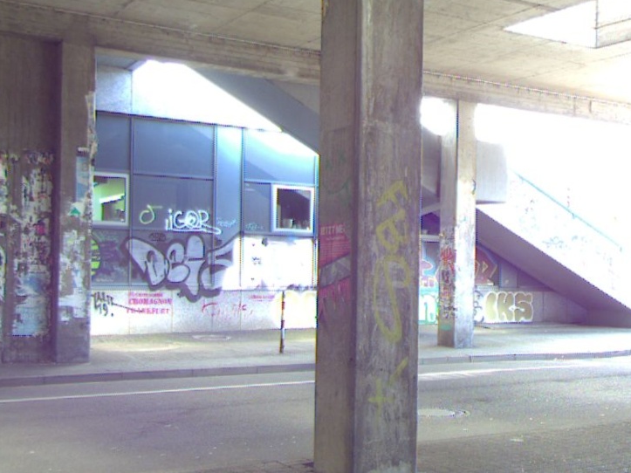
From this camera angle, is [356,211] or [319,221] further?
[319,221]

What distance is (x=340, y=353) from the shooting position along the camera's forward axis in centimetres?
523

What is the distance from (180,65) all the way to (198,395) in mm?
9148

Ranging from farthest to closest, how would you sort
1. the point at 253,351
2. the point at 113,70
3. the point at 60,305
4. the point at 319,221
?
the point at 113,70 → the point at 253,351 → the point at 60,305 → the point at 319,221

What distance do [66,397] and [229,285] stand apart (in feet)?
27.4

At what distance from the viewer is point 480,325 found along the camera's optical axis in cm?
1872

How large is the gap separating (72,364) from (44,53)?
4.30 metres

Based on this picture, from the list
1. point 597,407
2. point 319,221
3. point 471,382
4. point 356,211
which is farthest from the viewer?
point 471,382

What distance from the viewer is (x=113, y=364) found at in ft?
38.5

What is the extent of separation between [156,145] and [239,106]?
76.0 inches

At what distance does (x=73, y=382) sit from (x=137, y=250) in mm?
6082

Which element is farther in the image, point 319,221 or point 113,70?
point 113,70

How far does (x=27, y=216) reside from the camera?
12386 mm

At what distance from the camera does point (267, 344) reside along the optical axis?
1469 cm

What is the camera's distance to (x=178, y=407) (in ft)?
28.8

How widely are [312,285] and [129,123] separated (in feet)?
39.0

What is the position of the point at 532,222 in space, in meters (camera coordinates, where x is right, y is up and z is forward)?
(4.89, 0.30, 19.11)

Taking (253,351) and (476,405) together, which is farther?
(253,351)

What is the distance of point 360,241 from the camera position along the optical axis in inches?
206

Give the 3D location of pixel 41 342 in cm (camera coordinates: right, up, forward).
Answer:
(-392, -147, 1246)

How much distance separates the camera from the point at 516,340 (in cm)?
1603

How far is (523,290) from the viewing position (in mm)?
21395

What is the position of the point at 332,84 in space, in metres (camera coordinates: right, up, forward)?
(0.11, 0.92, 5.43)
